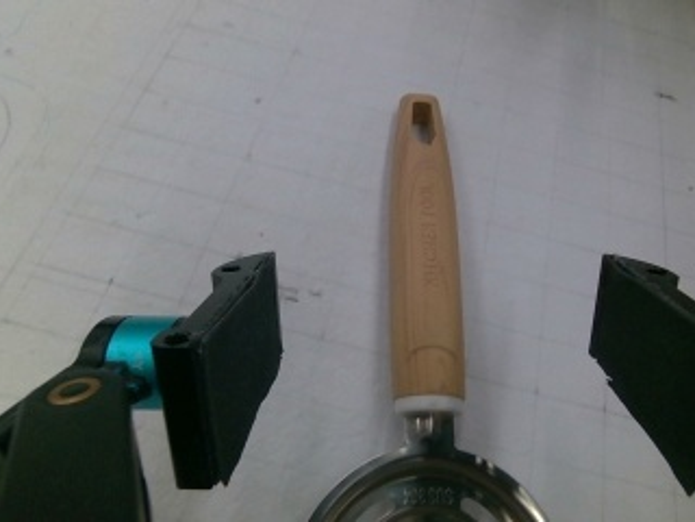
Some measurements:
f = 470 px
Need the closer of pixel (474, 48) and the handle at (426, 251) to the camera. The handle at (426, 251)
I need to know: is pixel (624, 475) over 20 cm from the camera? Nope
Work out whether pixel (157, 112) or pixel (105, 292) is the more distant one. Pixel (157, 112)
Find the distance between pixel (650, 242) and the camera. 17.5 cm
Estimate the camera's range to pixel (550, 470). 13.9 cm
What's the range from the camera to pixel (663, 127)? 20.1 cm
